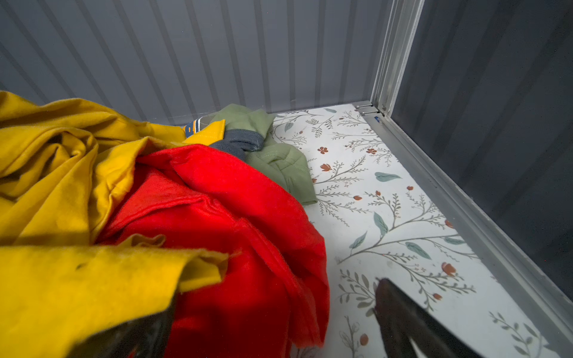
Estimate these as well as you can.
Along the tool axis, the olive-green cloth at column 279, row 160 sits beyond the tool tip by 18.6 centimetres.
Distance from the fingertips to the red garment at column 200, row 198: 6.8 centimetres.
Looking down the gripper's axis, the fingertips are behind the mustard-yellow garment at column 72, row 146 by 8.5 centimetres.
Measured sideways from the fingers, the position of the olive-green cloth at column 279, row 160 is 0.5 centimetres right.
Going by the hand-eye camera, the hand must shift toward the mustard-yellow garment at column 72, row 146 up.
